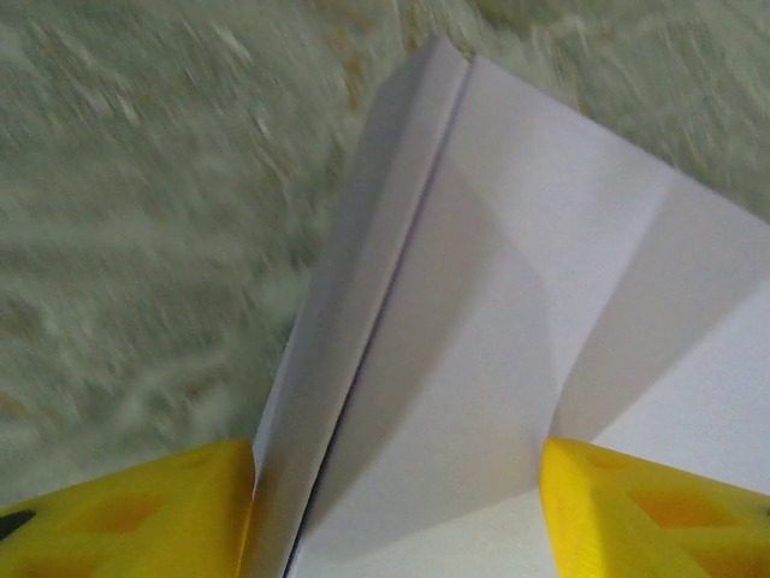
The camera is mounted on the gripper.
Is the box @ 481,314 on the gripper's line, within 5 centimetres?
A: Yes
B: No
A: Yes
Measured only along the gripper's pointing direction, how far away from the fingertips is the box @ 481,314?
0.5 centimetres
